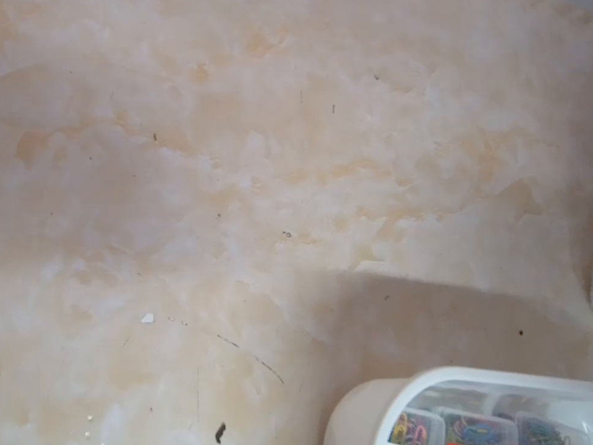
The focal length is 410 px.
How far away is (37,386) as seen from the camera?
0.18m

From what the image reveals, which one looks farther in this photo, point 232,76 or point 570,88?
point 570,88

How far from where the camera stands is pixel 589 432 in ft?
1.08

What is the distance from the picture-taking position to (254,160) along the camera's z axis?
0.872 feet

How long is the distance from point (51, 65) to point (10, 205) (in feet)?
0.27

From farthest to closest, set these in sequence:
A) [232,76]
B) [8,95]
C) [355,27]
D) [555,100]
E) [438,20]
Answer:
[555,100]
[438,20]
[355,27]
[232,76]
[8,95]

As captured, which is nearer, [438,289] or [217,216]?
[217,216]

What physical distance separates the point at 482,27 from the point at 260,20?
0.661ft

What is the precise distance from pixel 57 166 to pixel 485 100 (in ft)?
1.07

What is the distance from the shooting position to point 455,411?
0.26 meters

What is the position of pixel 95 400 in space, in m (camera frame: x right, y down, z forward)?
(-0.103, 0.086, 0.189)

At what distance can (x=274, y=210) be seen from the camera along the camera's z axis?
0.26m

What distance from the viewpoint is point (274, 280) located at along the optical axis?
25.1 centimetres

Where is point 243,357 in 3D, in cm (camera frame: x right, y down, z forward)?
(-3.1, 7.2, 23.0)

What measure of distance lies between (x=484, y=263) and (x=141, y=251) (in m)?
0.24

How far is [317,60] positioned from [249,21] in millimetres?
55

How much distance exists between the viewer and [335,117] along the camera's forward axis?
0.30 metres

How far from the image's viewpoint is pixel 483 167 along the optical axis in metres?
0.35

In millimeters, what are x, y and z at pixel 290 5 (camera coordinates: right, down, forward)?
(-8, -146, 310)

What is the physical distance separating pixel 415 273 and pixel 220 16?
8.25 inches

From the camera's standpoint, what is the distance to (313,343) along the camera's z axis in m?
0.25

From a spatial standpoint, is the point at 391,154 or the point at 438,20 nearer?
the point at 391,154

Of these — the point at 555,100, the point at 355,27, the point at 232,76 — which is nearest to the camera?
the point at 232,76
